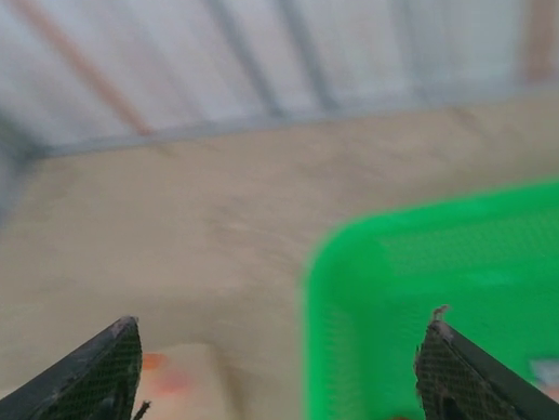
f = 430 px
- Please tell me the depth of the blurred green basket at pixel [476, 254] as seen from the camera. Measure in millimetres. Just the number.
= 376
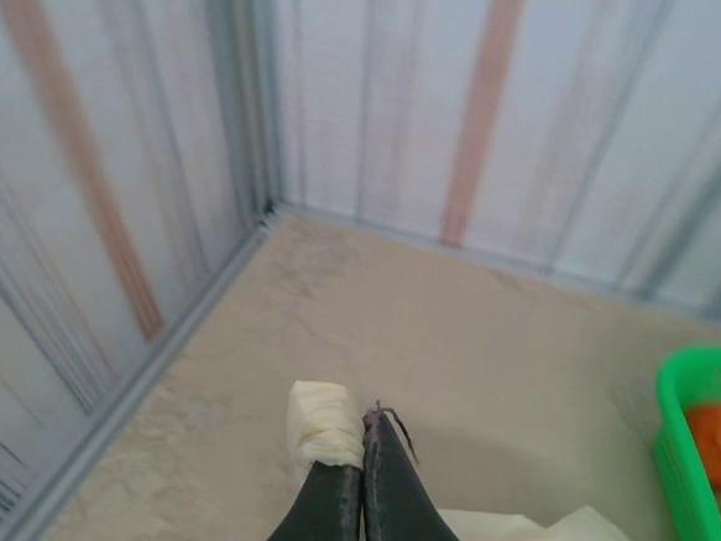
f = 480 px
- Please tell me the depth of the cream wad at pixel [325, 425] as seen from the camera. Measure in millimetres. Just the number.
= 86
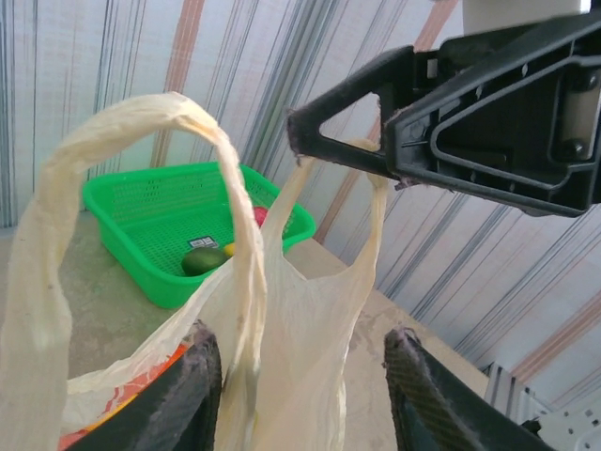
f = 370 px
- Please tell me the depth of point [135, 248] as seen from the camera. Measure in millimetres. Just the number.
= 490
